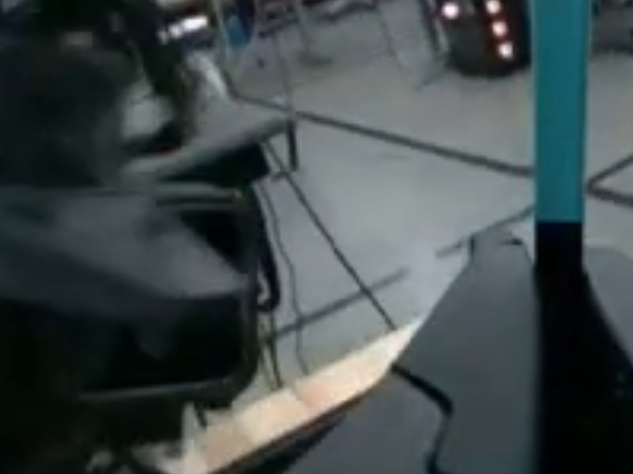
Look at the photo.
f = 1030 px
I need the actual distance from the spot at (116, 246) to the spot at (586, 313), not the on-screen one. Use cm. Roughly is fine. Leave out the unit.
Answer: 9
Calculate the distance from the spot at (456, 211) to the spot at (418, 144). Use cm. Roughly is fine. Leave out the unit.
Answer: 102
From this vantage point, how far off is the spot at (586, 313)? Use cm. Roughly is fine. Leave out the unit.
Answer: 9
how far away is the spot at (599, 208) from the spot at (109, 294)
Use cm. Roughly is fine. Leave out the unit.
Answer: 330
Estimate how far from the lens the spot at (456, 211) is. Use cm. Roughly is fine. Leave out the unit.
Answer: 373
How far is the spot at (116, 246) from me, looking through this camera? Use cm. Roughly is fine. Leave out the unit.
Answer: 16
